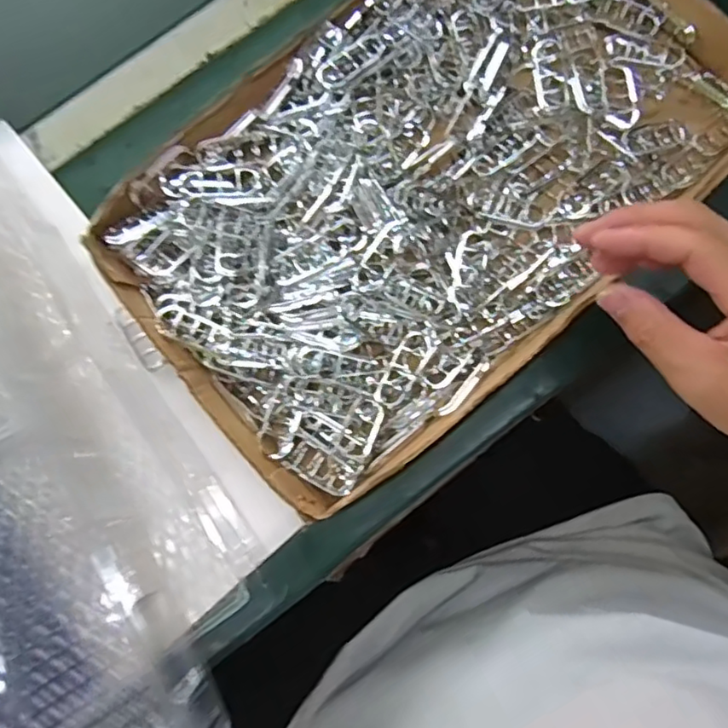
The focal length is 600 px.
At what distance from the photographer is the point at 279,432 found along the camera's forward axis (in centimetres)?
39.1

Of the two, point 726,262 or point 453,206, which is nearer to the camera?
point 726,262

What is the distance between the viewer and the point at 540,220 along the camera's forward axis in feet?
1.316

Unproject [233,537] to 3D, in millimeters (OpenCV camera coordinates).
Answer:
(-85, 111, 398)

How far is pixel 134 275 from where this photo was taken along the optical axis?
0.409 metres

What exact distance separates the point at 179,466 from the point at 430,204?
0.787ft

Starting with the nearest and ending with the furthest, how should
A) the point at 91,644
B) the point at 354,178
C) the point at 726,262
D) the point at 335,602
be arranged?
the point at 726,262 → the point at 91,644 → the point at 354,178 → the point at 335,602

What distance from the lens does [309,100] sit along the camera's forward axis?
40.7 centimetres

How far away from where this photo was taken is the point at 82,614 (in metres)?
0.358

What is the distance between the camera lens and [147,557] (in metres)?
0.400

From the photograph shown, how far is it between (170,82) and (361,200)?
18.0 cm

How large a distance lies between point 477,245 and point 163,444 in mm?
243

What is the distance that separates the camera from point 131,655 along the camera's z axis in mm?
351

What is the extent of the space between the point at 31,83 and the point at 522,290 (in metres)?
0.732

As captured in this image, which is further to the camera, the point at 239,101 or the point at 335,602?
the point at 335,602

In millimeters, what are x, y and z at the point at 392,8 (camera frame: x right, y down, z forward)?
(20, -251, 413)

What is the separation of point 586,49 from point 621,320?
0.234m

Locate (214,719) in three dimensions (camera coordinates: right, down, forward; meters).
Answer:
(-0.082, 0.196, 0.345)

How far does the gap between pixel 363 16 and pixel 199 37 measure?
12.6 cm

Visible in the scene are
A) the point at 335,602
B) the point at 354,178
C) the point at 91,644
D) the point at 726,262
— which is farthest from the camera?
the point at 335,602

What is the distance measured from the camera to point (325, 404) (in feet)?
1.286

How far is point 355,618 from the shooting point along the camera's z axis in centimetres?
71.7

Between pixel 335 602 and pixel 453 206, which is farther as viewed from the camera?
pixel 335 602
